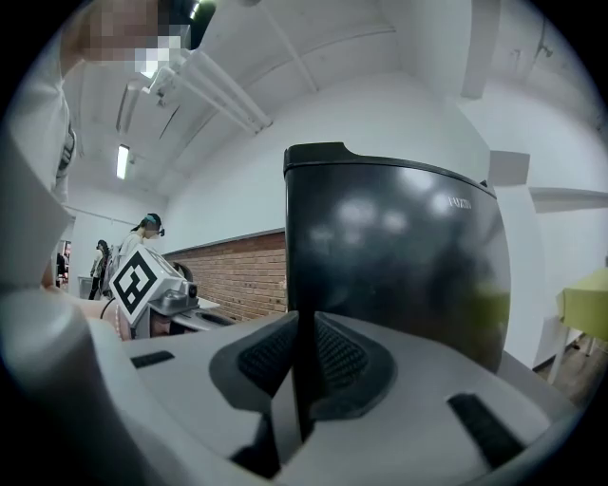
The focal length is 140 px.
The depth of point (197, 171) is 2.3 m.
The distance from point (197, 171) to point (317, 140) is 2.6 m.
The photo places point (378, 265) at a depth of 0.1 m.
In this photo, of point (317, 140) and point (257, 114), the one closer to the camera is point (317, 140).
Seen from the camera, point (212, 154) lies at a depth of 2.1 m.
